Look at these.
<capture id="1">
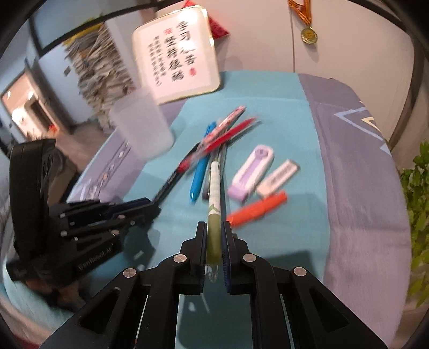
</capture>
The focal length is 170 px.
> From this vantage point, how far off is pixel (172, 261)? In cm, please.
7.6 centimetres
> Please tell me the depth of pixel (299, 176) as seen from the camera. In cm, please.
17.2 centimetres
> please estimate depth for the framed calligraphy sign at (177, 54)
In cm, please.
28.4 centimetres
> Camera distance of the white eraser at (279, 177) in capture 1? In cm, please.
16.8 centimetres
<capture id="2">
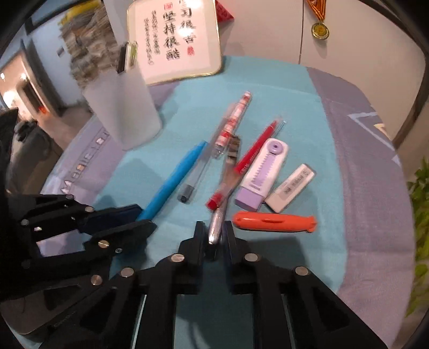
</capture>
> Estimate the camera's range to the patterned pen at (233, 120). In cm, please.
18.4 centimetres
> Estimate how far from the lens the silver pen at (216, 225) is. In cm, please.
12.2 centimetres
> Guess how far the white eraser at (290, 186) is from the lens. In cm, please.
12.9 centimetres
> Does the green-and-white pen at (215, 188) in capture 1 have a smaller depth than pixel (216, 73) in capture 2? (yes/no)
Yes
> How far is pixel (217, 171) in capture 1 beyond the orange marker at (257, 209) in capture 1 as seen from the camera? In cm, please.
2.7 centimetres
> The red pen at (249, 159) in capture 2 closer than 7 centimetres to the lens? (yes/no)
No
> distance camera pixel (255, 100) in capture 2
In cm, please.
21.3 centimetres
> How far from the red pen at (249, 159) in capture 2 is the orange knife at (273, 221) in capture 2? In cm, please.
6.3 centimetres
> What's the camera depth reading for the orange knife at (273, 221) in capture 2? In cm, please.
11.5 centimetres
